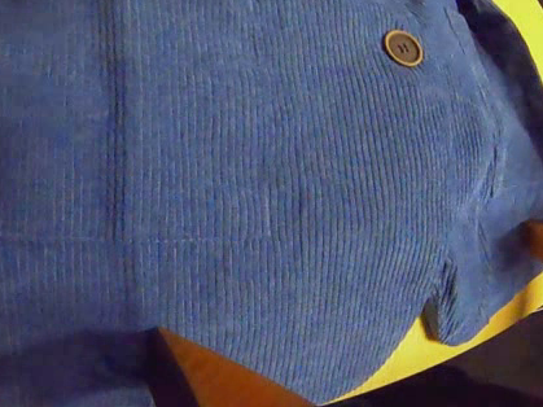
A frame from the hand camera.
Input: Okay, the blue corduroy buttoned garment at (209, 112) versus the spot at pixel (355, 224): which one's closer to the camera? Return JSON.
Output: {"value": "blue corduroy buttoned garment at (209, 112)"}
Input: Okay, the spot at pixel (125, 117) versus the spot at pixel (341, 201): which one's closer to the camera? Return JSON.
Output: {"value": "spot at pixel (125, 117)"}
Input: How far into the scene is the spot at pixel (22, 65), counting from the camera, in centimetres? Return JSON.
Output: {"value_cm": 12}
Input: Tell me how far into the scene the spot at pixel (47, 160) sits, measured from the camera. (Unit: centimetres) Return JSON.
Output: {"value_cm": 12}
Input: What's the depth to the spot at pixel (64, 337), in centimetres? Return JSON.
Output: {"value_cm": 12}
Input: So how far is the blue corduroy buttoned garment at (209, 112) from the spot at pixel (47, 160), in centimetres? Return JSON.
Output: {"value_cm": 6}
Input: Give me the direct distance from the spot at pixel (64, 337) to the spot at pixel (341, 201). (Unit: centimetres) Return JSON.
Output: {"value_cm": 12}
